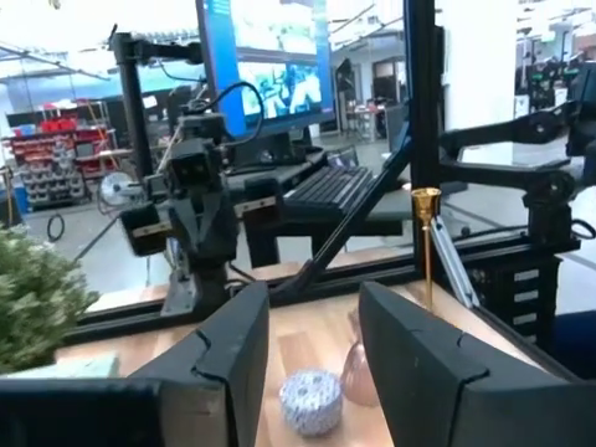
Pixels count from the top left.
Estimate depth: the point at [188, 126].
50.5 centimeters
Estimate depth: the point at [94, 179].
445.3 centimeters
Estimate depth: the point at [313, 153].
125.9 centimeters
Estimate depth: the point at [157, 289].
75.9 centimeters
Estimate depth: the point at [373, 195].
63.3 centimeters
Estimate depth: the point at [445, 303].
60.6 centimeters
